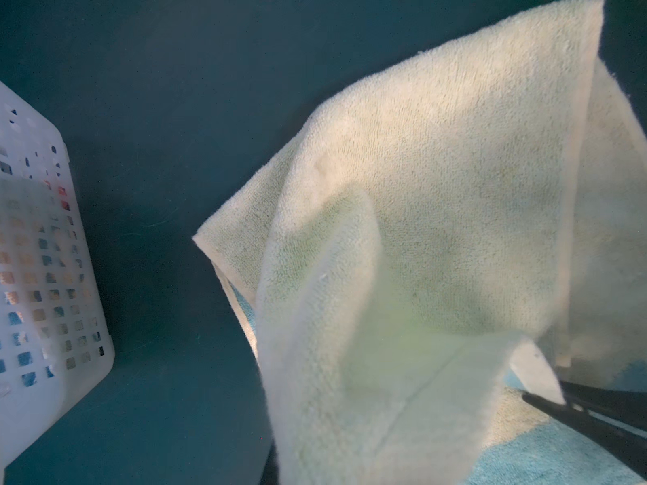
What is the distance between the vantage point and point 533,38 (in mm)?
167

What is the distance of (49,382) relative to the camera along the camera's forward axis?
0.133 metres

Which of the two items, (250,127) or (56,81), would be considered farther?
(56,81)

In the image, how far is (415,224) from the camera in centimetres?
17.7

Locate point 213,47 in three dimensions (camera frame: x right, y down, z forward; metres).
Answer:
(-0.080, -0.130, 0.196)

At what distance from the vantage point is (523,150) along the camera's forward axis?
0.556ft

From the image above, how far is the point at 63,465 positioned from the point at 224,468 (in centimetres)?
15.6

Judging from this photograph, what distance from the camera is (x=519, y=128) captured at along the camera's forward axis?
16.9cm

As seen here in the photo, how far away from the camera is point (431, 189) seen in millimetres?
177

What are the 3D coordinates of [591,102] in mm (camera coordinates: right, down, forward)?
(141, -69, 166)

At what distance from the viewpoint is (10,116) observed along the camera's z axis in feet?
0.508

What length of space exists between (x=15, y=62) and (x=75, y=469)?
1.087ft

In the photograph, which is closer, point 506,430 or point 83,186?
point 506,430

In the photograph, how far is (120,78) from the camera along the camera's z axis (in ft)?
0.671

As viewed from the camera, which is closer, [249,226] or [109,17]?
[249,226]

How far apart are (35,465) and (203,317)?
0.218 m

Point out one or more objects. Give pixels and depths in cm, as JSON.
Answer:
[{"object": "raised cloth", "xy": [438, 210], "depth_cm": 17.6}, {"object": "white basket", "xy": [18, 251], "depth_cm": 13.6}]

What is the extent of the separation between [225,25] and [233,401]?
25.3cm
